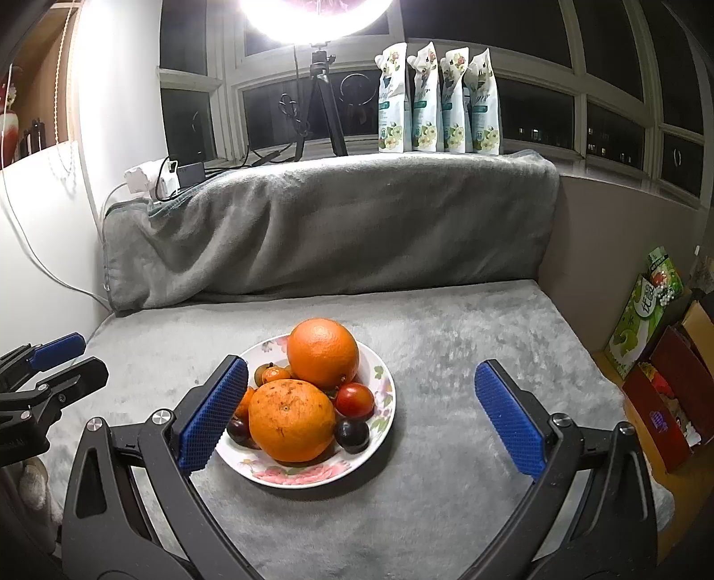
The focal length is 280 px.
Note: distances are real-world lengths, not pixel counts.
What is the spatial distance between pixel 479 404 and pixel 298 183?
1.090ft

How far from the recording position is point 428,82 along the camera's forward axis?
0.402m

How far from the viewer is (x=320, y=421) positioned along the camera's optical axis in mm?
186

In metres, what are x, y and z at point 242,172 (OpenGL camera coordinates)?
(-0.169, 0.157, -0.349)

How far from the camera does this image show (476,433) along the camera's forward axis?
20.0cm

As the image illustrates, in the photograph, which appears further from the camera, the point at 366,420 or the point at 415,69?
the point at 415,69

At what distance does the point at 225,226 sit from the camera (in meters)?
0.364

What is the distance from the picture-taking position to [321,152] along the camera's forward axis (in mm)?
1066

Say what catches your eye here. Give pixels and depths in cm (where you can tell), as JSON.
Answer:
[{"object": "red tomato", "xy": [354, 400], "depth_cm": 21.2}, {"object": "raised back ledge", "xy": [330, 222], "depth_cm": 36.2}, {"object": "ring light", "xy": [321, 93]}, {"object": "blanket", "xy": [446, 338], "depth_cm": 31.3}, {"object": "floral plate", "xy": [379, 383], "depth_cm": 24.2}]

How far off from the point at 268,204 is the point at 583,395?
1.470 feet

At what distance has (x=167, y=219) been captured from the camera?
1.098 ft

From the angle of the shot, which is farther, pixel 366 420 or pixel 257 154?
pixel 257 154

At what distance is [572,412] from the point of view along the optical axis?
18.7 cm

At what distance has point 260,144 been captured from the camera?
3.430 feet

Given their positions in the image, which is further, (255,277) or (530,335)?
(255,277)

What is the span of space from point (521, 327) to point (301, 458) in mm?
295

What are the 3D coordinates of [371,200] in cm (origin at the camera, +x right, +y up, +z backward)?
(1.6, 10.6, -34.8)
